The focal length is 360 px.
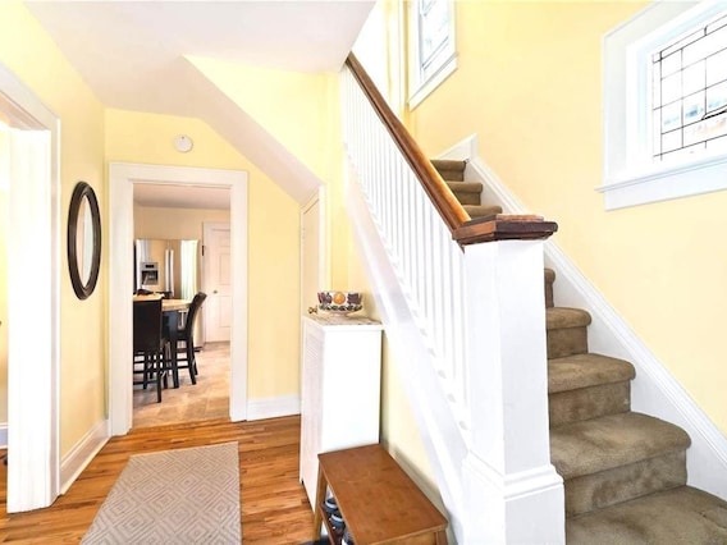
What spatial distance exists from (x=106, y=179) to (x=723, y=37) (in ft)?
12.6

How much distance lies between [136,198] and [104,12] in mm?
4443

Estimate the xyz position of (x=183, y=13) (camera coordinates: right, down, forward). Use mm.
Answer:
(-958, -1384, 1947)

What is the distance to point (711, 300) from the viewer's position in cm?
135

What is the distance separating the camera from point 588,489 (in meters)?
1.23

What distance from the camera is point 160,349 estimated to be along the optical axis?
151 inches

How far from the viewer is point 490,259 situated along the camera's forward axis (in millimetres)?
910

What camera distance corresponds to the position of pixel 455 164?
280 centimetres

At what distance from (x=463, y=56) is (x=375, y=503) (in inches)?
123

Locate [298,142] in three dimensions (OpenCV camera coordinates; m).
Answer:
(-0.46, -0.93, 2.59)

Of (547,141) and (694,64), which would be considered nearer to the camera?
(694,64)

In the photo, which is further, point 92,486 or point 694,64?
point 92,486

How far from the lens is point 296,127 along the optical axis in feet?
8.54

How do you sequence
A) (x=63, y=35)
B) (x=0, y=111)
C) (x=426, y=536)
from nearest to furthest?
1. (x=426, y=536)
2. (x=0, y=111)
3. (x=63, y=35)

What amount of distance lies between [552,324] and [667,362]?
1.47ft

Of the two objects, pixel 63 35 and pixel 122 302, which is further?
pixel 122 302

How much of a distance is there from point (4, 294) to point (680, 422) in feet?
14.3

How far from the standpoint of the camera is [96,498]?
2.07 meters

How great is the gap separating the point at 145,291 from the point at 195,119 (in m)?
3.49

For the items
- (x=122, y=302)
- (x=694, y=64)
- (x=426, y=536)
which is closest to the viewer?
(x=426, y=536)

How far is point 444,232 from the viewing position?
120 centimetres

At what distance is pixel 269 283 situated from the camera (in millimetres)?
3373

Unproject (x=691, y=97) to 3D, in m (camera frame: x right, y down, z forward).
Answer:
(1.38, -0.73, 1.50)
